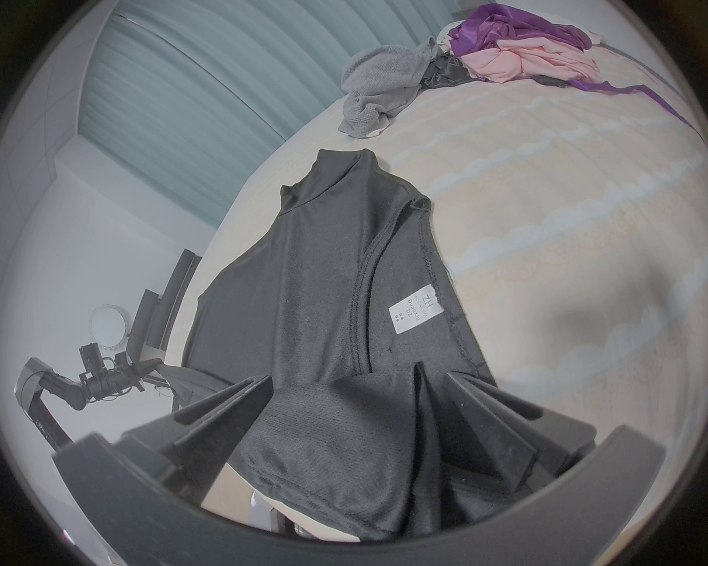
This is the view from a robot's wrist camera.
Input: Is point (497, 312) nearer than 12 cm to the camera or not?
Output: yes
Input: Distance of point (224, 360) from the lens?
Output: approximately 23.0 cm
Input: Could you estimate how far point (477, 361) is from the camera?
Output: approximately 8.1 cm
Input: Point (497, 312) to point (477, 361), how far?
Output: approximately 2.8 cm
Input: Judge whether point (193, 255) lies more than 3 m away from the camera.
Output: no
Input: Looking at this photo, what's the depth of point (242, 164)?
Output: approximately 143.0 cm
